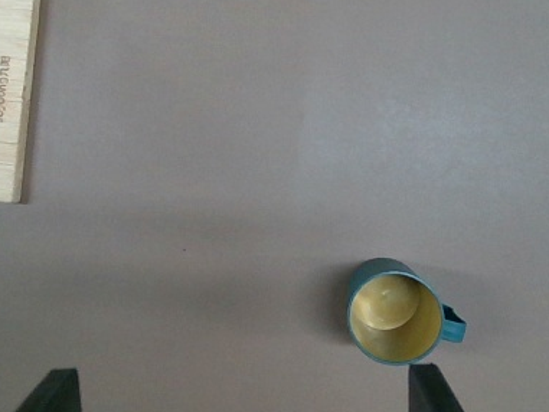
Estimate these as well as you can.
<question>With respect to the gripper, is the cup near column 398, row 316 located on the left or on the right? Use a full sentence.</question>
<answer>In this image, the cup near column 398, row 316 sits on the gripper's right.</answer>
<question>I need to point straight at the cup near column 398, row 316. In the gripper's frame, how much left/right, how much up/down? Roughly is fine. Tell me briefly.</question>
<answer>Move the gripper 13 centimeters right and 13 centimeters down.</answer>
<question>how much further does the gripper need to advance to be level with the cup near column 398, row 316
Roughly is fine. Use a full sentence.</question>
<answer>In the gripper's forward direction, the gap from the tips to the cup near column 398, row 316 measures 39 centimeters.</answer>
